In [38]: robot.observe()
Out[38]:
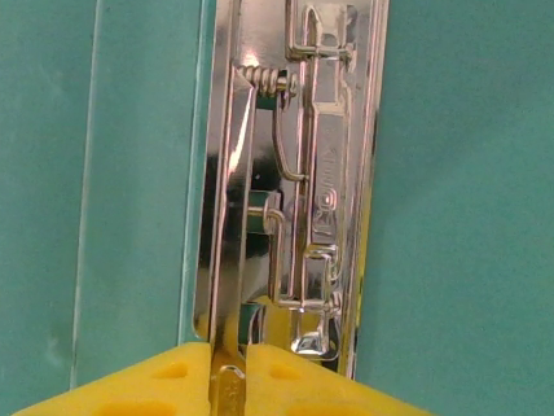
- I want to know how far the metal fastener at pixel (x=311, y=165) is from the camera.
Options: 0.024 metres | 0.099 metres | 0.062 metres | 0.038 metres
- 0.099 metres
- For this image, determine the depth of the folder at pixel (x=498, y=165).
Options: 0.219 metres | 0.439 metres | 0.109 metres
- 0.109 metres
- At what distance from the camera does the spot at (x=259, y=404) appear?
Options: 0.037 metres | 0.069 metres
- 0.069 metres
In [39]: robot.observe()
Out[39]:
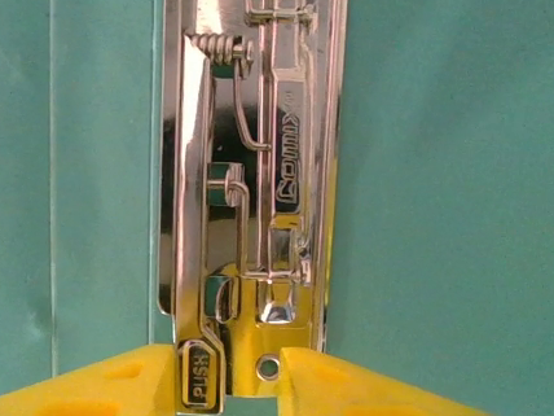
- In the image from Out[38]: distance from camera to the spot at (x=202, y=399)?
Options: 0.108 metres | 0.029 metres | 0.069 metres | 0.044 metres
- 0.069 metres
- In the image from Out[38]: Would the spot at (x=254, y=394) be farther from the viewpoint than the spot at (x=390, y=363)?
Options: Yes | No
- No
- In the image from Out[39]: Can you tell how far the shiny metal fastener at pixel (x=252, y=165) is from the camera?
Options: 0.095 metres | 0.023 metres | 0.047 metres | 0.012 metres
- 0.095 metres
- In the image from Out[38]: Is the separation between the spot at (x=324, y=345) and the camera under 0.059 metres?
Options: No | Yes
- No
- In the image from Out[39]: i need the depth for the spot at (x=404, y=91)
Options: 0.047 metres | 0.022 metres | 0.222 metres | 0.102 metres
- 0.102 metres
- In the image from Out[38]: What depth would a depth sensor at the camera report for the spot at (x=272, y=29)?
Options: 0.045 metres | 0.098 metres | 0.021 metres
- 0.098 metres
